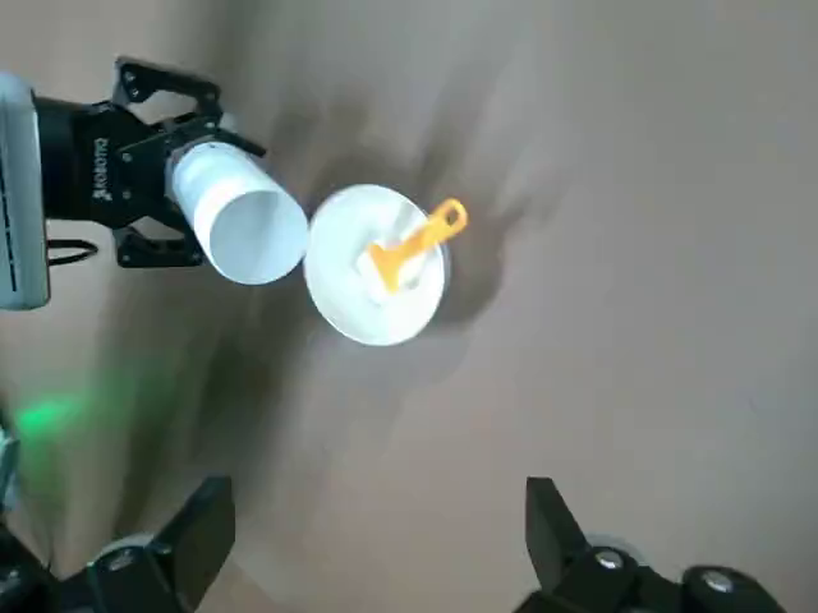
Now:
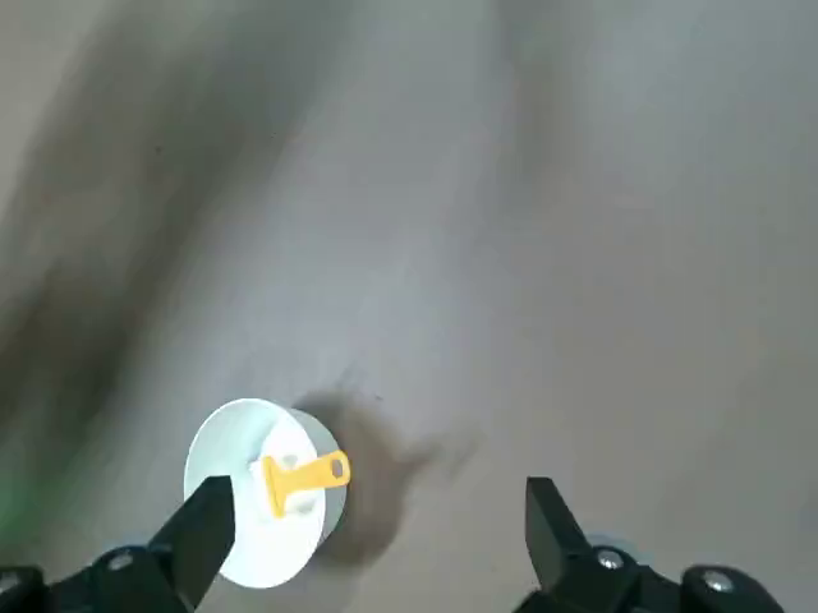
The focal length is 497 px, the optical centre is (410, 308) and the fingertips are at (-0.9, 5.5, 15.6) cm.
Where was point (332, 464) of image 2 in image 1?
[445, 215]
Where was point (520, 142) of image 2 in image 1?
out of view
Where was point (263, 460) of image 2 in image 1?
[371, 249]
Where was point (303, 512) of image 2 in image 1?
[411, 288]
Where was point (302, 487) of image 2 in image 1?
[413, 255]
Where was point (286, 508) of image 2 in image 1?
[398, 284]
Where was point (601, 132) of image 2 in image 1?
out of view
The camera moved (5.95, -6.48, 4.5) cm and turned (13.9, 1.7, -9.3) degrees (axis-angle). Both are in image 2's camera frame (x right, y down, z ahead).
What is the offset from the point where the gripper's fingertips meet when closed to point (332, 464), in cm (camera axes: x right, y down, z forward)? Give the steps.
In image 1: (445, 215)
Lens distortion: small
With the camera's turn undone = (445, 215) rotated by (-13.9, -1.7, 9.3) degrees = (434, 342)
Disparity in y = 342 - 464 = -122 px
Pixels from centre = 342 - 308 = 34 px
Depth = (focal length * move down - pixels from centre * move ahead) / disparity = (497 * (-6.48) - 34 * 4.5) / (-122) = (-3220.56 - 153) / (-122) = -3373.56 / (-122) = 27.7 cm
Right of the camera = (x - centre x) * depth / focal length = (332 - 410) * 27.7 / 497 = -4.3 cm
Down from the camera = (y - centre y) * depth / focal length = (464 - 308) * 27.7 / 497 = 8.7 cm
Offset = (right, down, depth) - fingertips = (-4.3, 8.7, 27.7) - (-0.9, 5.5, 15.6) = (-3.4, 3.2, 12.1) cm
If I closed now, would that point be between the fingertips? no
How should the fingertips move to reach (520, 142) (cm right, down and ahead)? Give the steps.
In image 1: out of view, so can't triangulate
Depth by eye ~ 31.5 cm
Right of the camera = (x - centre x) * depth / focal length = (520 - 410) * 31.5 / 497 = 7.0 cm
Down from the camera = (y - centre y) * depth / focal length = (142 - 308) * 31.5 / 497 = -10.5 cm
Offset = (right, down, depth) - fingertips = (7.0, -10.5, 31.5) - (-0.9, 5.5, 15.6) = (7.9, -16.0, 15.9) cm
If I closed now, would that point be between the fingertips? no
